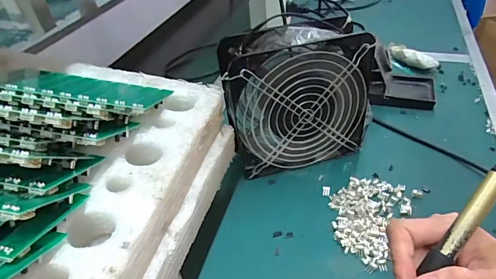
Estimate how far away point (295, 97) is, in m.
0.360
